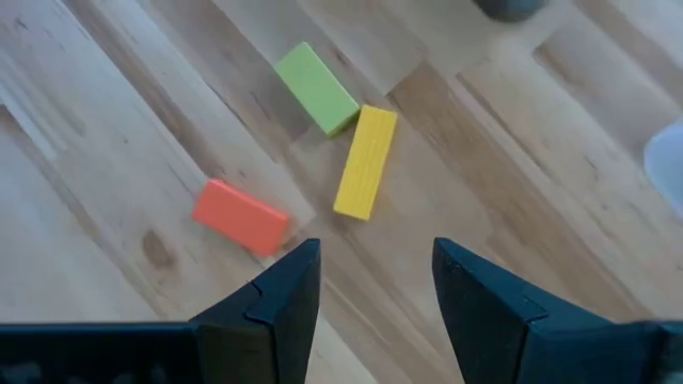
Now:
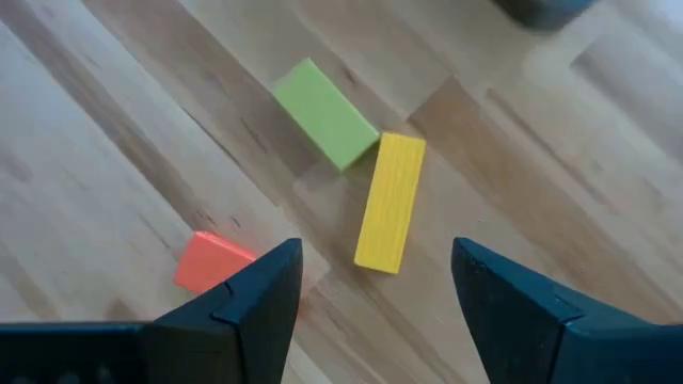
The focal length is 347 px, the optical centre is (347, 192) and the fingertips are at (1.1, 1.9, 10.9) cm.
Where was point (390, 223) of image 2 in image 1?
[363, 179]
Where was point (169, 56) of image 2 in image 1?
[196, 39]
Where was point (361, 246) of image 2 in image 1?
[340, 197]
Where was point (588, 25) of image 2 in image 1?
[549, 18]
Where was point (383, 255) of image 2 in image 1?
[357, 205]
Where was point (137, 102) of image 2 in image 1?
[169, 76]
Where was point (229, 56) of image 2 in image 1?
[244, 39]
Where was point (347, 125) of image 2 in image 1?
[334, 99]
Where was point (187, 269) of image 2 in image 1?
[203, 209]
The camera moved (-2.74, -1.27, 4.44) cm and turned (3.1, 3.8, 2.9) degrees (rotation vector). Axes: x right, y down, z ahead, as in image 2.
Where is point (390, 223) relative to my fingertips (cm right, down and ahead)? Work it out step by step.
Same point in image 1: (363, 179)
Lens distortion: small
With the camera's turn undone = (363, 179) rotated by (-3.1, -3.8, -2.9) degrees = (340, 198)
Disparity in x = 340 - 390 = -50 px
Pixels from centre = 340 - 347 = -7 px
Depth = (focal length × move right - pixels from centre × move ahead) / disparity = (347 × (-2.74) - (-7) × 4.44) / (-50) = (-950.78 - (-31.08)) / (-50) = -919.7 / (-50) = 18.4 cm
Right of the camera = (x - centre x) × depth / focal length = (390 - 347) × 18.4 / 347 = 2.3 cm
Down from the camera = (y - centre y) × depth / focal length = (223 - 192) × 18.4 / 347 = 1.6 cm
Offset = (right, down, depth) - fingertips = (2.3, 1.6, 18.4) - (1.1, 1.9, 10.9) = (1.2, -0.3, 7.5) cm
Between the fingers? no
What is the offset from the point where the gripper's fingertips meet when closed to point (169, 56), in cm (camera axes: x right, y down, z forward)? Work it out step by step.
Same point in image 1: (196, 39)
Lens distortion: small
With the camera's turn undone = (196, 39) rotated by (-3.1, -3.8, -2.9) degrees = (164, 65)
Disparity in y = 65 - 56 = 9 px, too small to triangulate
Estimated depth ≈ 21.3 cm
Right of the camera ≈ -11.1 cm
Down from the camera ≈ -8.5 cm
Offset = (right, down, depth) - fingertips = (-11.1, -8.5, 21.3) - (1.1, 1.9, 10.9) = (-12.2, -10.4, 10.4) cm
Between the fingers? no
